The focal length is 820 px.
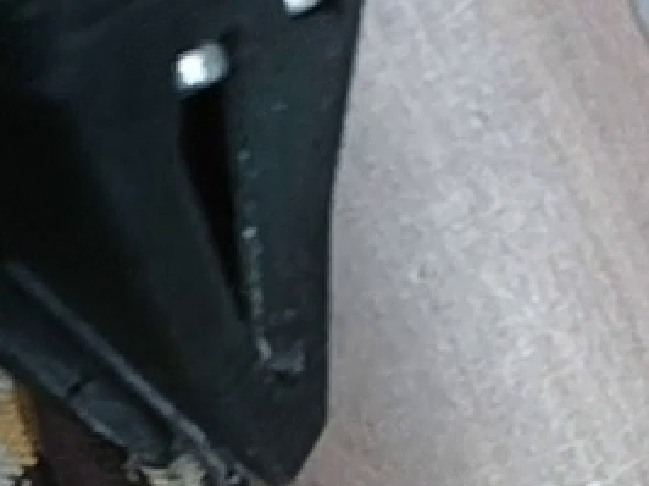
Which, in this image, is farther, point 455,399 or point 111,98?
point 455,399

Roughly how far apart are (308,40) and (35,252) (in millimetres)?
37

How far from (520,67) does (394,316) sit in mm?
49

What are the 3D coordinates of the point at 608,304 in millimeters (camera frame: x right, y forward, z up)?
(50, 139, -11)

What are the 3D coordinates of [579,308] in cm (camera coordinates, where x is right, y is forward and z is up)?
(4.4, 13.9, -1.1)

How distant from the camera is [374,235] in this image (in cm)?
13.6

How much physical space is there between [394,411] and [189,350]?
65mm

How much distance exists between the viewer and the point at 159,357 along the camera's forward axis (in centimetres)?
7.6

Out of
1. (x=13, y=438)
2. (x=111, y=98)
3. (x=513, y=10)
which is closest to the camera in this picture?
(x=111, y=98)

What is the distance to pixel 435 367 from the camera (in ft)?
0.444

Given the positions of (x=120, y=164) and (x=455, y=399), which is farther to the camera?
(x=455, y=399)

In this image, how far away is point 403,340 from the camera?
0.135 metres

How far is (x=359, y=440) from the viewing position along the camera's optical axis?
0.437ft

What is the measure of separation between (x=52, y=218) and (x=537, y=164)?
0.098m

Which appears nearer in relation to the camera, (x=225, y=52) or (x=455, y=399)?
(x=225, y=52)

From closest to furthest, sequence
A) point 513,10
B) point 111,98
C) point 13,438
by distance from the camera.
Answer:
point 111,98
point 13,438
point 513,10

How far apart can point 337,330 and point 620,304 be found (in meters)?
0.051

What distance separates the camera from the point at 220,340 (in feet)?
0.265

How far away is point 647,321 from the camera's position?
0.140 metres

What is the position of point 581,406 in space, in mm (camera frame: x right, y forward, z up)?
(45, 137, -28)

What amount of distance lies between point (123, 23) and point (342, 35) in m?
0.043

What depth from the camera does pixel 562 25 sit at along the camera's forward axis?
0.467ft

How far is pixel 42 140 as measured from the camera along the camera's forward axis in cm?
5.5
